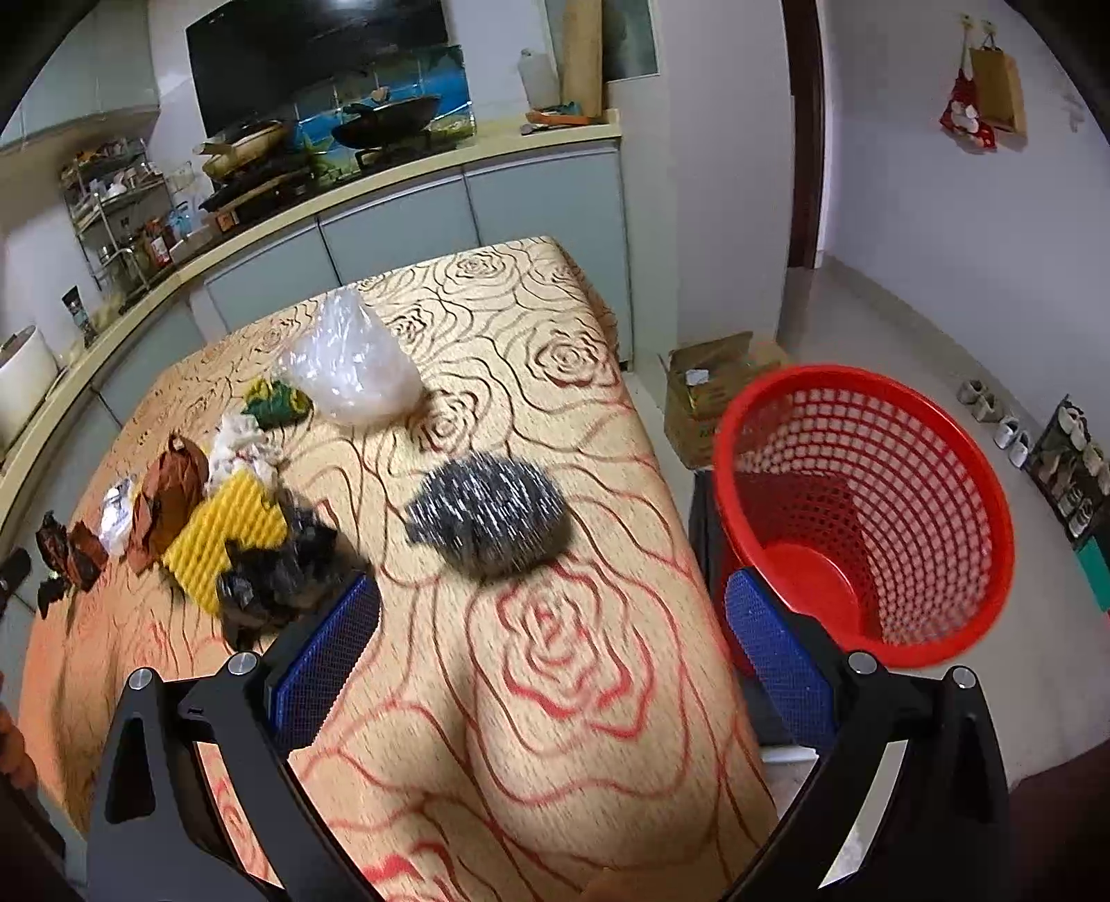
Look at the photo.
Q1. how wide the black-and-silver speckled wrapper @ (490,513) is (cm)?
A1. 6.6 centimeters

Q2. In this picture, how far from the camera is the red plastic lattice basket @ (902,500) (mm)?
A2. 247 millimeters

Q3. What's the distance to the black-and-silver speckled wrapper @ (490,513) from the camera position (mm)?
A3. 156 millimeters

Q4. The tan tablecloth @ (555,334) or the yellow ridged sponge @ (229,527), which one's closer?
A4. The yellow ridged sponge

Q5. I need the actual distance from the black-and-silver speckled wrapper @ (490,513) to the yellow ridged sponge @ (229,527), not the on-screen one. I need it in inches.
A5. 5.9 inches

